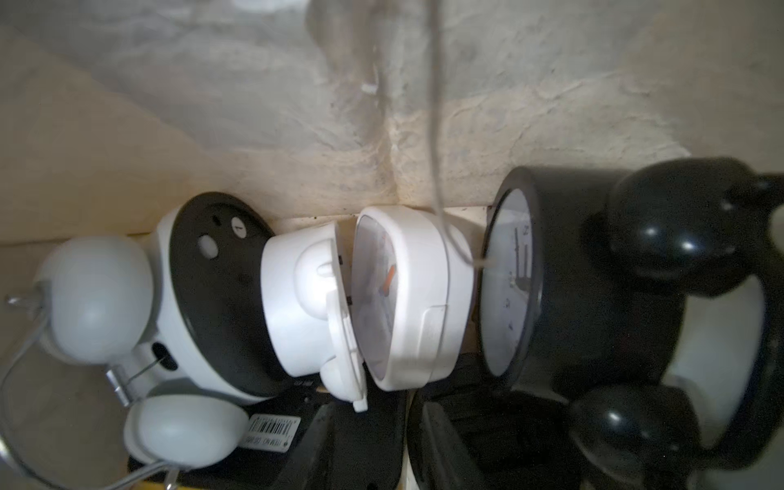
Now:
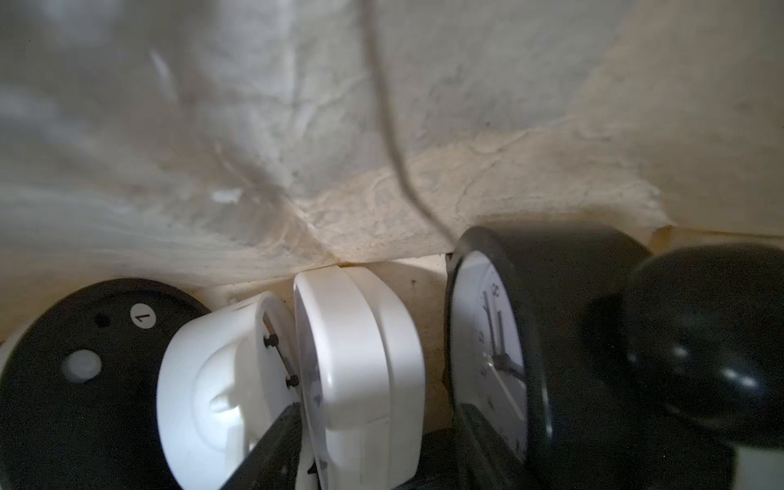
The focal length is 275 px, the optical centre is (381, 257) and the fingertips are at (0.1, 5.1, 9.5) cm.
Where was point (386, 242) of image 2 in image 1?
[444, 178]
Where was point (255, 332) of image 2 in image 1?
[335, 242]
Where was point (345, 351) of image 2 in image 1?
[417, 252]
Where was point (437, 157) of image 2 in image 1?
[507, 97]
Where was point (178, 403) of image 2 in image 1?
[280, 280]
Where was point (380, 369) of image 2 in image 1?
[442, 268]
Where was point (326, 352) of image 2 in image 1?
[403, 250]
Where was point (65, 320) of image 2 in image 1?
[197, 211]
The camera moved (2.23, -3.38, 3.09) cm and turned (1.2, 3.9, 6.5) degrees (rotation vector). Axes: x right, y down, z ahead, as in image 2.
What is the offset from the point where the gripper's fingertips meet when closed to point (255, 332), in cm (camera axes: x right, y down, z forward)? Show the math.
Same point in image 1: (335, 242)
Lens distortion: small
Corrected for the turn = (335, 242) rotated by (-1.2, -3.9, -6.5) degrees = (314, 254)
Shift in y = 254 - 332 = -78 px
Pixels from centre = 254 - 257 = -3 px
Depth = (focal length * move down - pixels from centre * move ahead) / shift = (275 * (-3.38) - (-3) * 3.09) / (-78) = (-929.5 - (-9.27)) / (-78) = -920.23 / (-78) = 11.8 cm
Right of the camera ≈ -5.4 cm
Down from the camera ≈ 3.0 cm
From the fingertips = (right, down, depth) - fingertips = (-5.4, 3.0, 11.8) - (0.1, 5.1, 9.5) = (-5.5, -2.1, 2.3) cm
Between the fingers? no
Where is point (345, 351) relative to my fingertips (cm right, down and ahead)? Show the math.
Same point in image 1: (417, 252)
Lens distortion: small
Corrected for the turn = (417, 252) rotated by (-1.2, -3.9, -6.5) degrees = (398, 255)
Shift in y = 255 - 351 = -96 px
Pixels from centre = 255 - 257 = -2 px
Depth = (focal length * move down - pixels from centre * move ahead) / shift = (275 * (-3.38) - (-2) * 3.09) / (-96) = (-929.5 - (-6.18)) / (-96) = -923.32 / (-96) = 9.6 cm
Right of the camera ≈ -1.2 cm
Down from the camera ≈ 3.1 cm
From the fingertips = (right, down, depth) - fingertips = (-1.2, 3.1, 9.6) - (0.1, 5.1, 9.5) = (-1.3, -2.0, 0.1) cm
Between the fingers? maybe
